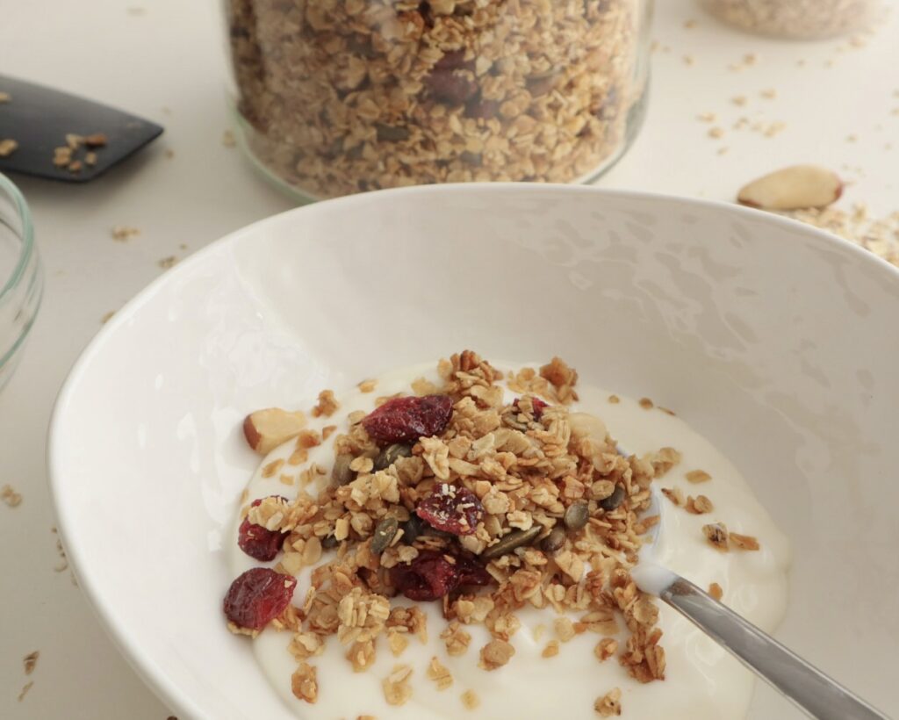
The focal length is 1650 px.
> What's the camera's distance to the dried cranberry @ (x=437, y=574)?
27.9 centimetres
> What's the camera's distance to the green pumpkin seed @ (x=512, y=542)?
28.2 centimetres
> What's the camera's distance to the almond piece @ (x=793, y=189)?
39.7 centimetres
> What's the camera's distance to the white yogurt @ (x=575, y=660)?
27.3 centimetres
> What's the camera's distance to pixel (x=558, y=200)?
32.6 centimetres
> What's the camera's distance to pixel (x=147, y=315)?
30.1 centimetres
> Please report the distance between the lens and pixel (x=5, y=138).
40.4 centimetres
